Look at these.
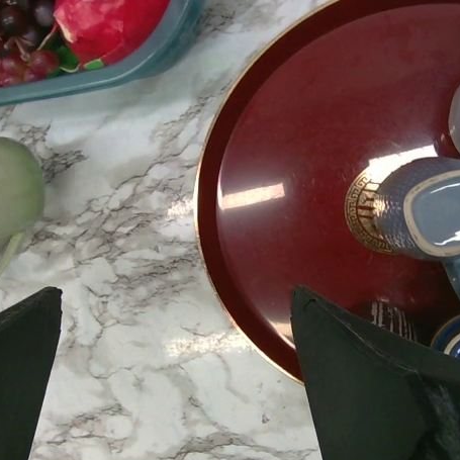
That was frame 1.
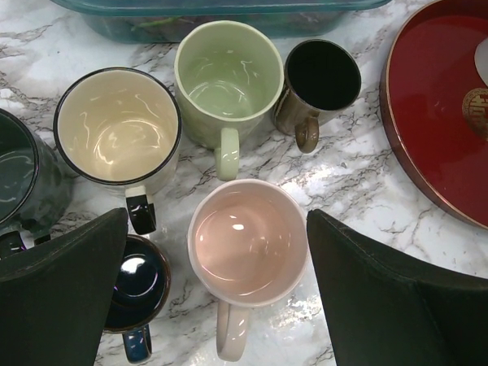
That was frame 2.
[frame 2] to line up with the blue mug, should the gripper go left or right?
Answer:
Left.
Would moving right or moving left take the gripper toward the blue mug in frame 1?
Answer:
Right.
